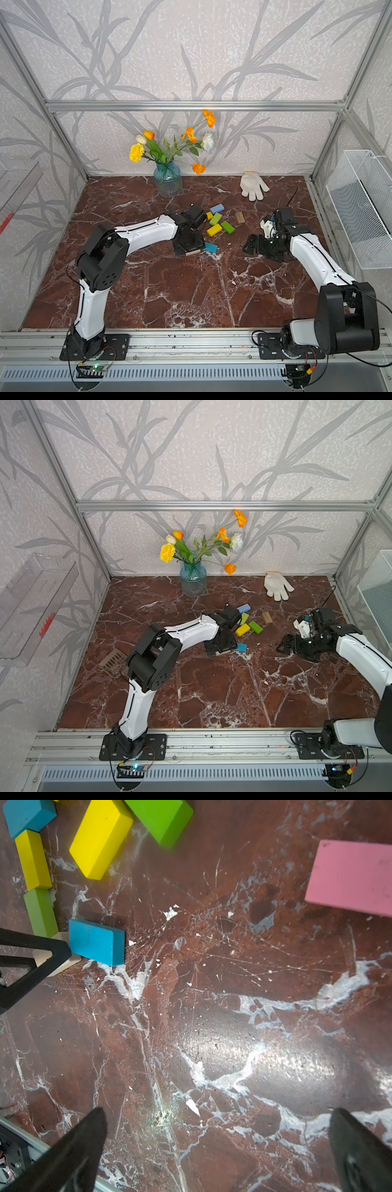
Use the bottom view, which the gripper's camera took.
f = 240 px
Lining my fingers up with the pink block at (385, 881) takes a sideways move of 8.0 centimetres right.
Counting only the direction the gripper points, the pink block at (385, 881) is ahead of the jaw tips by 6.1 centimetres.
